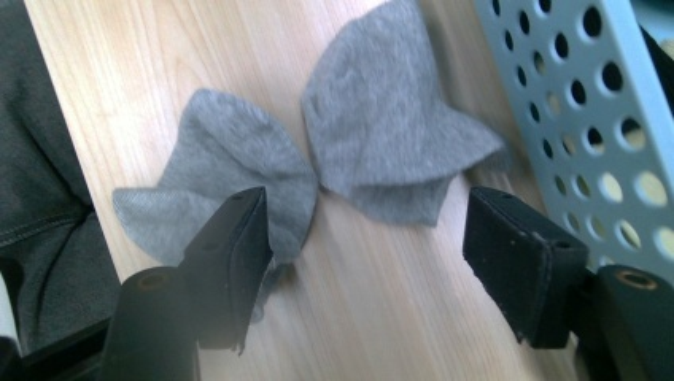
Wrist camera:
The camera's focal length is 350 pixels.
Input: I want to know how far the point at (x=269, y=330) is from the camera.
Output: 17.1 cm
Input: Is the point at (x=593, y=61) further away from the camera than the point at (x=574, y=307)? (yes/no)
Output: yes
Input: What depth does the camera see the point at (x=399, y=250) at?
Output: 16.3 cm
Input: Which of the point at (x=197, y=91) or the point at (x=598, y=362) is the shorter distance from the camera?
Output: the point at (x=598, y=362)
Input: How far would I have to move to get from the point at (x=269, y=330) to the point at (x=197, y=91) in a straight line?
Output: 11.8 cm
Input: what's the real distance the point at (x=199, y=219) to the point at (x=598, y=362)
Output: 12.2 cm
Input: Depth of the point at (x=199, y=219) from the viewer?
Output: 13.0 cm
